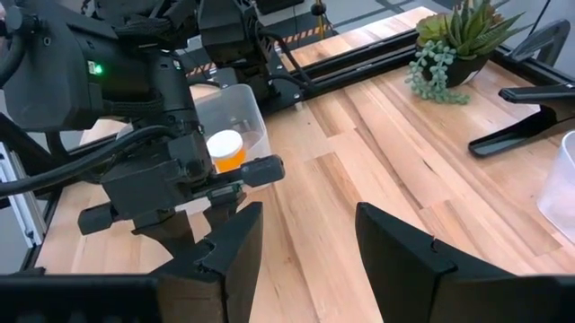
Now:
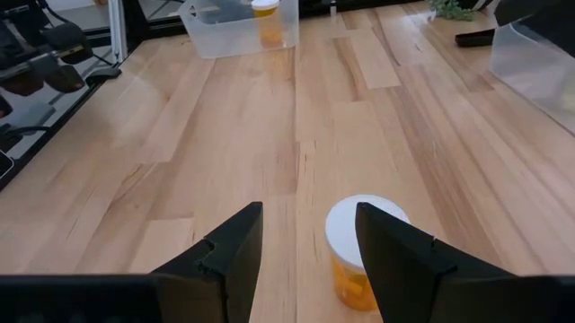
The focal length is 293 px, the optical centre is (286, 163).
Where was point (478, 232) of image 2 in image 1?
out of view
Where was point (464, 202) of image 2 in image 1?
out of view
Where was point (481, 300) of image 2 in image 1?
on the gripper
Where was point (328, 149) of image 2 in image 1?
out of view
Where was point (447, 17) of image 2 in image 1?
[437, 101]
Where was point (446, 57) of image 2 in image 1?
[470, 181]
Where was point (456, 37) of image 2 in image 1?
[470, 144]
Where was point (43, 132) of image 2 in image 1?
out of view
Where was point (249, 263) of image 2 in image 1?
on the gripper
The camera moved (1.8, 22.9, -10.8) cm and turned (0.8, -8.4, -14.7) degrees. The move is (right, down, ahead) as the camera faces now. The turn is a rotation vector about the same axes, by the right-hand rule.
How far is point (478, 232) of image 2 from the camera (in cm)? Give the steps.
Same point in image 1: out of view, so can't triangulate
Depth by eye ≈ 21.4 cm
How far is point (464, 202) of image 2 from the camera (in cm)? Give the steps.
Same point in image 1: out of view, so can't triangulate
Depth by eye ≈ 23.3 cm
